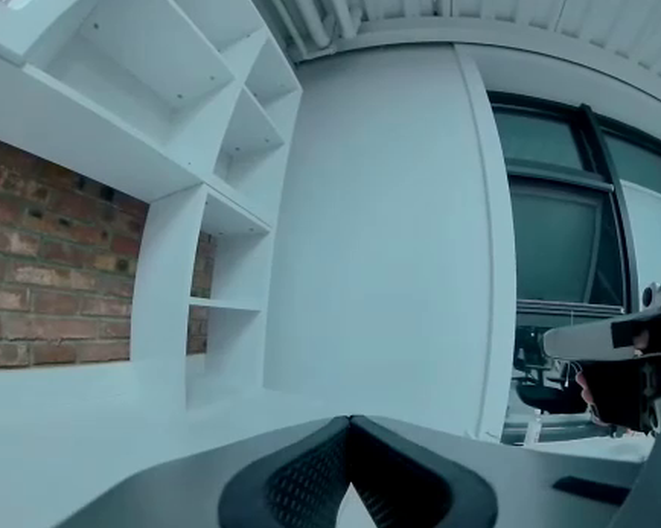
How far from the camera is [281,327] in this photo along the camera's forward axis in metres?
0.931

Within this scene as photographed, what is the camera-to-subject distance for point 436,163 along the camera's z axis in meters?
0.933

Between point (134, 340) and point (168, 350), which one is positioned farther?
point (134, 340)

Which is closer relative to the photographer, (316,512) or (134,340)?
(316,512)

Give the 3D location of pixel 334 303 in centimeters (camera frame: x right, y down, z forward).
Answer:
(1.4, 15.4, 89.0)

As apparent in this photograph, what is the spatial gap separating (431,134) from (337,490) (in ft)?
4.058

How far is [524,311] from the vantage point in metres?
0.904

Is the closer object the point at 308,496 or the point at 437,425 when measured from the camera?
the point at 308,496

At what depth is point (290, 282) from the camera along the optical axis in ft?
3.171

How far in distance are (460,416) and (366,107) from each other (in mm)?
1479

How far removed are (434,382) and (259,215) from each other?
0.819m

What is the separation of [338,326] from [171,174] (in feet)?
2.338

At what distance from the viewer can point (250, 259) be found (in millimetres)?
703

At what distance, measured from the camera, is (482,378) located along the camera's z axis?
26.65 inches

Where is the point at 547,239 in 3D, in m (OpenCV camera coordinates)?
(1.241, -0.200, 1.040)

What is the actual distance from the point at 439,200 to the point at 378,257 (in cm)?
35.0

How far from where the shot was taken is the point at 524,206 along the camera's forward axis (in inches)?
43.65

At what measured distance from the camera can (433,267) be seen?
0.828 metres

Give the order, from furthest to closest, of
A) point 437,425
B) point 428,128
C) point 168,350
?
point 428,128
point 437,425
point 168,350

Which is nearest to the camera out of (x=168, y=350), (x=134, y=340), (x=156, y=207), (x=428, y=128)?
(x=168, y=350)

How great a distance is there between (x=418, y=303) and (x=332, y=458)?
2.639 ft

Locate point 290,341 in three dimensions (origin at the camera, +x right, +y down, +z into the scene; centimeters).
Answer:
(-17.0, 31.6, 90.3)

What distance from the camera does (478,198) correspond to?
85.1 centimetres
